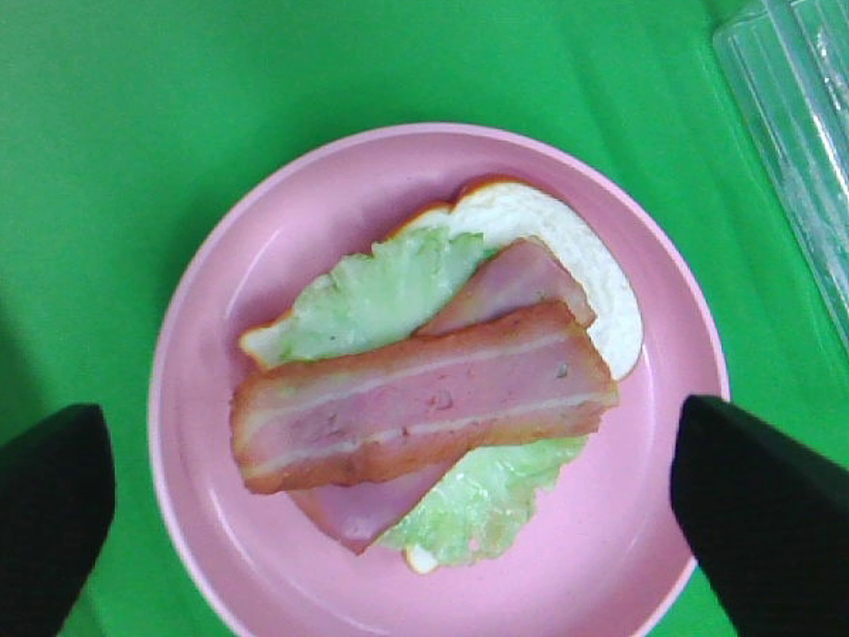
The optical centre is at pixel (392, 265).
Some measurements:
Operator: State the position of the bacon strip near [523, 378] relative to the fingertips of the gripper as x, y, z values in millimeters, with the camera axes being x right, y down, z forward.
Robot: (47, 9, 131)
